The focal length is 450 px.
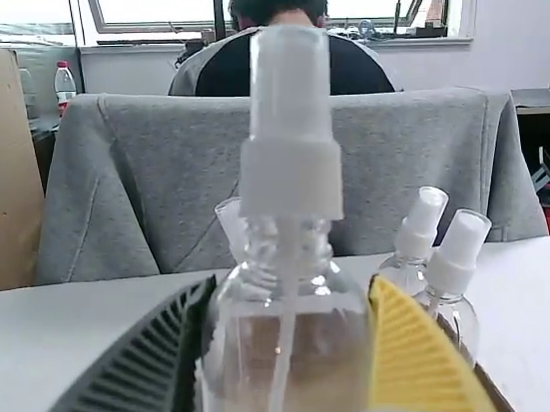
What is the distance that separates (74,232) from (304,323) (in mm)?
396

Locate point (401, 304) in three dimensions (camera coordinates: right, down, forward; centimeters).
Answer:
(3.0, 2.4, 10.9)

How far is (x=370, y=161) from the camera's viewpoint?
0.454m

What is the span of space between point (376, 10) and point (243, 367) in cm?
225.4

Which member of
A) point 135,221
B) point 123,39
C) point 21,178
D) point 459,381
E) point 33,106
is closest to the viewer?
point 459,381

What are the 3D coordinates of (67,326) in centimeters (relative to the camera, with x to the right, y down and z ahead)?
(-19.2, 11.2, 41.9)

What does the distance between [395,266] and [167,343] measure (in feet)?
0.703

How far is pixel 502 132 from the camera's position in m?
0.471

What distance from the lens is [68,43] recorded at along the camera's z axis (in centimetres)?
185.3

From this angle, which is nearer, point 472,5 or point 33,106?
point 33,106

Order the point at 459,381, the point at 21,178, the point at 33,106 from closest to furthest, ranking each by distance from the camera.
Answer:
the point at 459,381, the point at 21,178, the point at 33,106

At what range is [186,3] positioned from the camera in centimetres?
193.9

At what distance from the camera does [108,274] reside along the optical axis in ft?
1.531

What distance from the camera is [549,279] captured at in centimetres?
45.9

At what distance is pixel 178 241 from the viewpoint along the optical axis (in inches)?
18.23

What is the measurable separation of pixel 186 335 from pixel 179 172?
34.5 centimetres

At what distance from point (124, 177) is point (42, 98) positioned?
1.364m

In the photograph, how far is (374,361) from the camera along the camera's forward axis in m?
0.098

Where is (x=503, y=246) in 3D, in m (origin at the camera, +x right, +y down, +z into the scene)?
(0.264, 0.047, 0.528)

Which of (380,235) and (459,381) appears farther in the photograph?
(380,235)

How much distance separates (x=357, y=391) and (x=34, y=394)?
1.074 ft

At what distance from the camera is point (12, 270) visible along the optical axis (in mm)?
913

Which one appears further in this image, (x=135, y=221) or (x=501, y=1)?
(x=501, y=1)
